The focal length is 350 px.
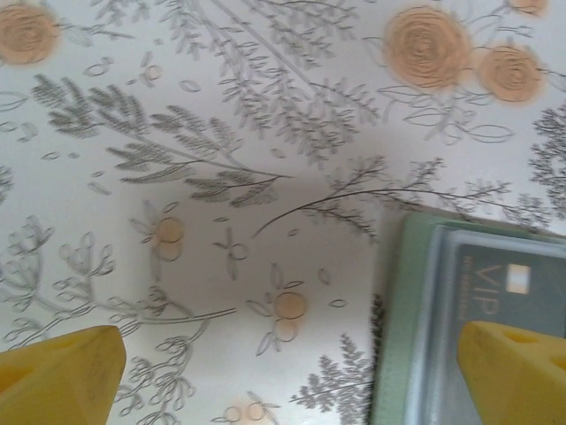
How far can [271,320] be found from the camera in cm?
13.9

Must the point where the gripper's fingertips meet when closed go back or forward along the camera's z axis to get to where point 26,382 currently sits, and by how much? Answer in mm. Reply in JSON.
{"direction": "back", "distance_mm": 31}

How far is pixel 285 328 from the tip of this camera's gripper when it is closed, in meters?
0.05

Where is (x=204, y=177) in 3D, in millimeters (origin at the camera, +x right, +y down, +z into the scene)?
(-34, -15, 143)

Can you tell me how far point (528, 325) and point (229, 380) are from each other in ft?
0.39

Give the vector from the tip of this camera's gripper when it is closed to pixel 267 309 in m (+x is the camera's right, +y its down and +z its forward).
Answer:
(-0.009, 0.005, 0.046)

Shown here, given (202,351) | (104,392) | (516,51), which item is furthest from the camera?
(516,51)

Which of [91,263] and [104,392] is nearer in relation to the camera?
[104,392]

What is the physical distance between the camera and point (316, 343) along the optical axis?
0.14m

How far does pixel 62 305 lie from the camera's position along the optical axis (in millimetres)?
135

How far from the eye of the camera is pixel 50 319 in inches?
5.27

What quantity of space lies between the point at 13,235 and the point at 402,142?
0.17m

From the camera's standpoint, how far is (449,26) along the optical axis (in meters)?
0.16

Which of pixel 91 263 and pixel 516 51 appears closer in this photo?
pixel 91 263

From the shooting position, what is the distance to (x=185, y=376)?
0.14m

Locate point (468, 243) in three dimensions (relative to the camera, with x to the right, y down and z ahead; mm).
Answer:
(72, 12, 135)

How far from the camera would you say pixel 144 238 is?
0.457 feet

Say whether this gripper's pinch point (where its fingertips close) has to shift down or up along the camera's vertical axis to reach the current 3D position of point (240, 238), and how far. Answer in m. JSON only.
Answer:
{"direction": "up", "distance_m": 0.024}

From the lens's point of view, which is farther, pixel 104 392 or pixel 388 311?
pixel 388 311

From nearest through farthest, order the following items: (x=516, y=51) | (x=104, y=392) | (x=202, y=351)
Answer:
(x=104, y=392) → (x=202, y=351) → (x=516, y=51)

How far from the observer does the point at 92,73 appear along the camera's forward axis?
144mm

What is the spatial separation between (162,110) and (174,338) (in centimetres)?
9.4

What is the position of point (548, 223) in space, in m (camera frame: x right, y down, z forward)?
(0.117, 0.005, 0.151)

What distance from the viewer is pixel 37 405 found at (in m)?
0.06

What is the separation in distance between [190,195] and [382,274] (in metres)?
0.09

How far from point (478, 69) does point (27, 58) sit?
197 mm

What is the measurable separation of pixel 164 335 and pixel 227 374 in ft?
0.10
